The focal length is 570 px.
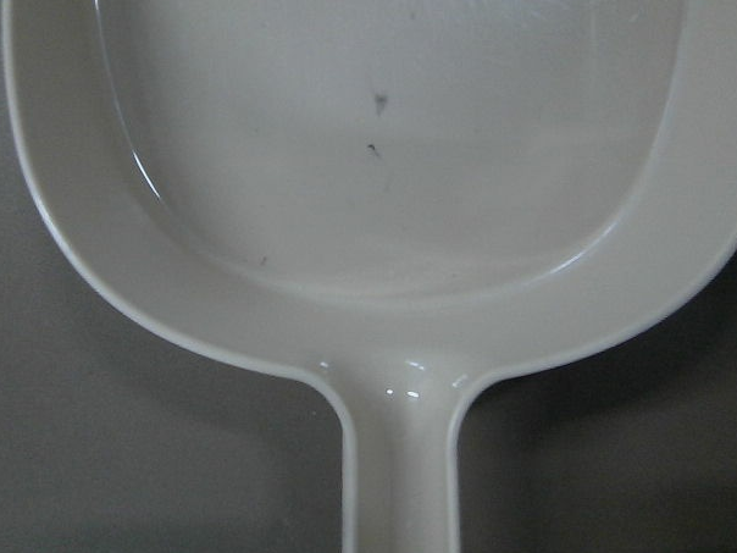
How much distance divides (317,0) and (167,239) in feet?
0.32

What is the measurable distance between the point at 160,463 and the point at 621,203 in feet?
0.62

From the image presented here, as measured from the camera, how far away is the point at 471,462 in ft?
0.68

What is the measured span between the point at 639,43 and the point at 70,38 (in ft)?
0.64

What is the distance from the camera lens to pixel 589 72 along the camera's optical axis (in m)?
0.20

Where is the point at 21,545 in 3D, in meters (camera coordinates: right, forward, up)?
(-0.129, 0.209, -0.100)

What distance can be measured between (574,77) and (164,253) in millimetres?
152

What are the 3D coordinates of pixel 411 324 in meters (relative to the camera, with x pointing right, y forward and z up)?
(0.015, 0.191, -0.016)

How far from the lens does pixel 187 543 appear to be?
209 mm

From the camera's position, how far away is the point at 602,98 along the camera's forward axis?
0.20 meters

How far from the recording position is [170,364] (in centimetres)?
20.6

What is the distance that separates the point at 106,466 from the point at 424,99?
174mm

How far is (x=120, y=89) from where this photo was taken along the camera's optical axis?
20.1cm

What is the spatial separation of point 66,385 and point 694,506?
23.5cm

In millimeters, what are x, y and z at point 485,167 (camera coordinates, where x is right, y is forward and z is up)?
(40, 196, 37)

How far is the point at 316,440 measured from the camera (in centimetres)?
20.7

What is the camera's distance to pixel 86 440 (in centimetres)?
20.7

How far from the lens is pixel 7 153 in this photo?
0.20 m
